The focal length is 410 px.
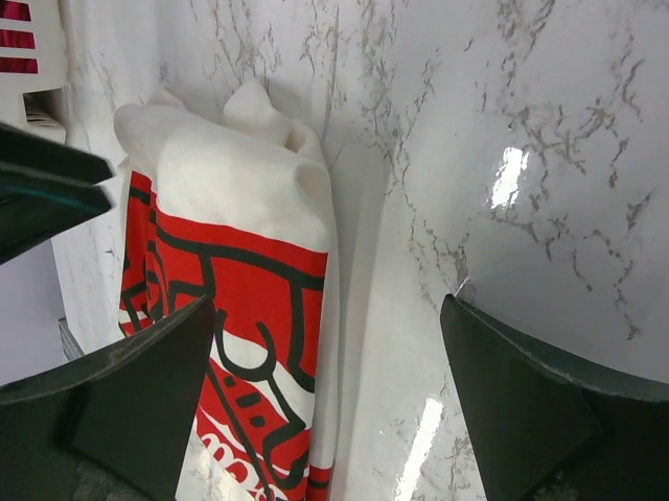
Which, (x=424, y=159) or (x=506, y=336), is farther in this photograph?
(x=424, y=159)

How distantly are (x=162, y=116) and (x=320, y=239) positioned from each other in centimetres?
11.6

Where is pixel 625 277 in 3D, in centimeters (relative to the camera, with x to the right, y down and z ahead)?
(8.0, 0.7, 11.1)

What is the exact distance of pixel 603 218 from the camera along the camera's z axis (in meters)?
0.111

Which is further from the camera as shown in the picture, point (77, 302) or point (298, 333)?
point (77, 302)

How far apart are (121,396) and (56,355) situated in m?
0.904

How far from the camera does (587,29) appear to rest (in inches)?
4.10

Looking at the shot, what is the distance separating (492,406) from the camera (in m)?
0.105

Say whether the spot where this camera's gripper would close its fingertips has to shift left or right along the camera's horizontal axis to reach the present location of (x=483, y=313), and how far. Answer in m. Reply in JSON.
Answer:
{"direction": "right", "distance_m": 0.048}

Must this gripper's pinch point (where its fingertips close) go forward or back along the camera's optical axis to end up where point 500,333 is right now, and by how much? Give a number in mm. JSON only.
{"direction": "back", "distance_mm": 43}

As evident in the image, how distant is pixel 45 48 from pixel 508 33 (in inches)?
16.37

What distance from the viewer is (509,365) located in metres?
0.095

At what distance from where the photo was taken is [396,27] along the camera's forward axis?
0.464 ft

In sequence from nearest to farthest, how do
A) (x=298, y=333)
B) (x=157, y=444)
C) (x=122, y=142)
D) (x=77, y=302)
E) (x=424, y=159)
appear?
(x=157, y=444) → (x=424, y=159) → (x=298, y=333) → (x=122, y=142) → (x=77, y=302)

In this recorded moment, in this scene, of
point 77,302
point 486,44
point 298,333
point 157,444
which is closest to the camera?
point 157,444

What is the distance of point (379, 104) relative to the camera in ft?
0.504

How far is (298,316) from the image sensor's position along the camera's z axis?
0.574 ft

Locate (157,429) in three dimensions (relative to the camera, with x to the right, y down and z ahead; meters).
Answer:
(-0.044, 0.045, 0.102)

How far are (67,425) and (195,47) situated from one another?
222 mm

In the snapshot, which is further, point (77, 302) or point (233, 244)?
point (77, 302)

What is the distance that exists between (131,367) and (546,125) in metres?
0.125

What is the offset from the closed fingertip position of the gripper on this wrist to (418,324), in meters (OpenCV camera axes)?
(0.037, 0.009, 0.016)

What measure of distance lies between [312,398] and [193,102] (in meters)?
0.184

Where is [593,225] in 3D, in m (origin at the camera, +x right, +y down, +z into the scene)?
(0.073, -0.007, 0.113)

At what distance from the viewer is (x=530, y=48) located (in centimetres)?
11.4

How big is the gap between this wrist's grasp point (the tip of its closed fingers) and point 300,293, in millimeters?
25

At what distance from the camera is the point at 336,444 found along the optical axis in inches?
8.84
